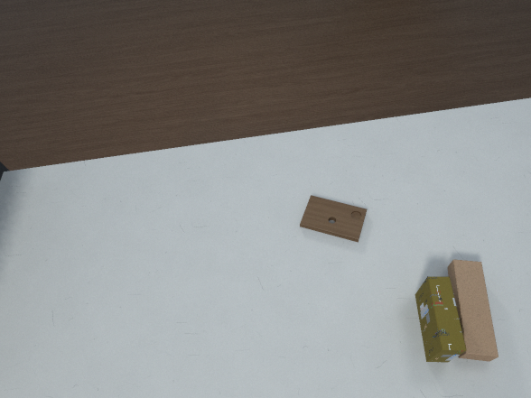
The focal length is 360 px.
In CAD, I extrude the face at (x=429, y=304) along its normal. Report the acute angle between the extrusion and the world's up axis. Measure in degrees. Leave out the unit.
88
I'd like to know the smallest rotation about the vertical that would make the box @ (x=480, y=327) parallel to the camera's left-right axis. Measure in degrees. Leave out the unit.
81
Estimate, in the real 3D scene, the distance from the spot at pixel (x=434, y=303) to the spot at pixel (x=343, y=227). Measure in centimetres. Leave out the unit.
17
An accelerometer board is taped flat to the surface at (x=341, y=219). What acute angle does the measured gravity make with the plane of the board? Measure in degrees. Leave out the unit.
90
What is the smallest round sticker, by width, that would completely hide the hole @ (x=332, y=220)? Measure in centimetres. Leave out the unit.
1
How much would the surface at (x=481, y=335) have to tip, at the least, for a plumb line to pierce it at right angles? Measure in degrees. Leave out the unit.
0
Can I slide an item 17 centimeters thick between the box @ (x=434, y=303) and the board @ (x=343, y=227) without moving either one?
No.
